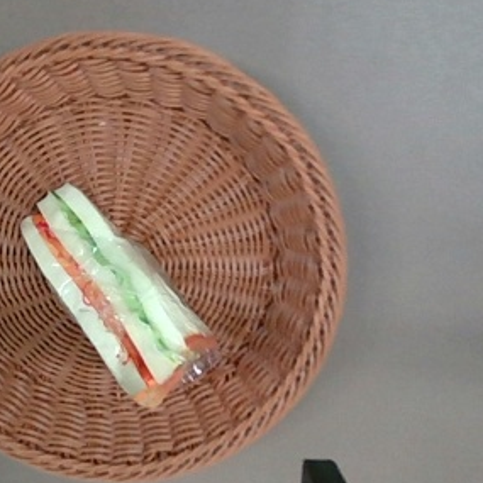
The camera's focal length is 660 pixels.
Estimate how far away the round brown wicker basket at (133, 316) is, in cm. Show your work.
Actual size ≈ 29.1 cm
Edge pixels: (42, 44), (185, 471)
Size in pixels = √((185 - 42)² + (471 - 44)²) = 450 px
Depth = focal length · actual size / size in pixels = 660 · 29.1 / 450 = 42.7 cm
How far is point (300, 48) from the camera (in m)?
0.428
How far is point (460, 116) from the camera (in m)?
0.437
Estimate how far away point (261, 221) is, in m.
0.447
